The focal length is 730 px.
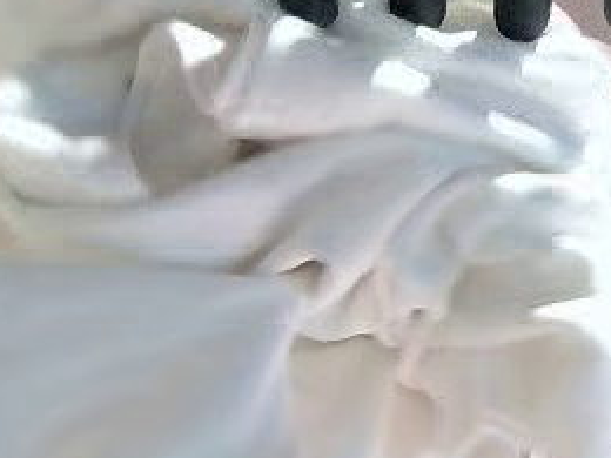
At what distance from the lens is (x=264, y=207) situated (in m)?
0.136

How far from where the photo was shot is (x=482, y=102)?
13.8 cm

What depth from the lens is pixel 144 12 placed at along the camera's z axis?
0.502 ft

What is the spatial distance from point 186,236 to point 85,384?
31mm

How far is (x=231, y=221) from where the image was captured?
13.7cm

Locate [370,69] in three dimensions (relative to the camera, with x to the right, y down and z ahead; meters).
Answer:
(0.012, -0.030, 0.136)

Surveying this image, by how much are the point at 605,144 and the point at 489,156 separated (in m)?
0.035

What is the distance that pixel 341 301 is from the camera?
0.141m

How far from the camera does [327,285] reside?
13.7cm

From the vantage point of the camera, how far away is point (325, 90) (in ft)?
0.433

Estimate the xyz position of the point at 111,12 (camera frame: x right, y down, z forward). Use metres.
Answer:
(-0.038, -0.044, 0.157)

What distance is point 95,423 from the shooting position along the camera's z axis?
0.459 ft

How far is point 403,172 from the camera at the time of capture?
5.08 inches

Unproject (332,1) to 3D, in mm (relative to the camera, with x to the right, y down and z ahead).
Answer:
(5, -47, 149)

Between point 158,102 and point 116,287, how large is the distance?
3.4 centimetres
